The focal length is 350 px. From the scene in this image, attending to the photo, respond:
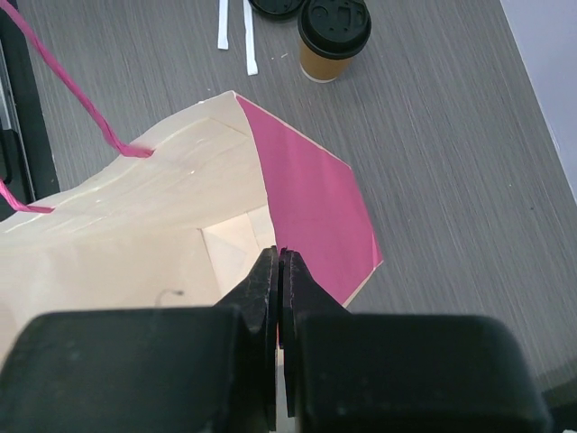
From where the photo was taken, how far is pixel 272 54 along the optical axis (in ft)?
1.65

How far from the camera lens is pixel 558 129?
0.53 metres

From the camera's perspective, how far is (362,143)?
1.647 ft

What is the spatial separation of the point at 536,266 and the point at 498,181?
0.443 feet

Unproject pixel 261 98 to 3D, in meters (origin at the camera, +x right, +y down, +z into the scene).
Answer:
(-0.039, -0.164, 0.493)

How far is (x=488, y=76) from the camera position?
1.770 feet

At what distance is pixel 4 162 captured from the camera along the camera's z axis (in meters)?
0.43

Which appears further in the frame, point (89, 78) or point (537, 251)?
point (537, 251)

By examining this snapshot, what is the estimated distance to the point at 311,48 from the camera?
0.42 meters

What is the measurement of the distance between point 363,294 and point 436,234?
0.14 m

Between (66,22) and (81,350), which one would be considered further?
(66,22)

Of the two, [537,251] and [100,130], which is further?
[537,251]

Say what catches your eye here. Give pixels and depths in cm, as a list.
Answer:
- lidded coffee cup (333, 38): 40.3 cm

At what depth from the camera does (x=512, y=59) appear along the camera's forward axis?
54.8cm

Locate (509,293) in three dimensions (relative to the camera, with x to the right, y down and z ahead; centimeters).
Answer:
(31.4, 11.1, 49.9)

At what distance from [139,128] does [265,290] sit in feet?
1.45

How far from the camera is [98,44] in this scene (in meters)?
0.48
